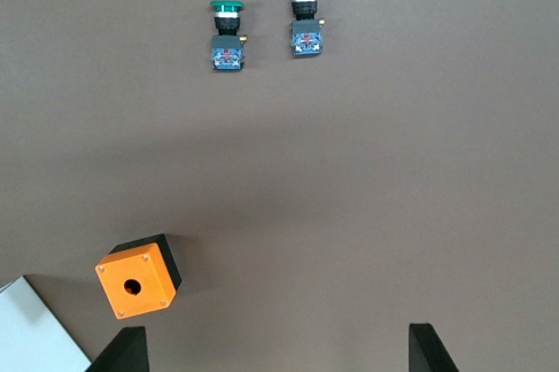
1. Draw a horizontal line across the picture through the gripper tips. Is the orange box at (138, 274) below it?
no
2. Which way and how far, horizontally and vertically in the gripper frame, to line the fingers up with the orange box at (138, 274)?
left by 19.7 centimetres / down by 11.5 centimetres
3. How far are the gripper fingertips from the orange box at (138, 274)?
44.2 centimetres
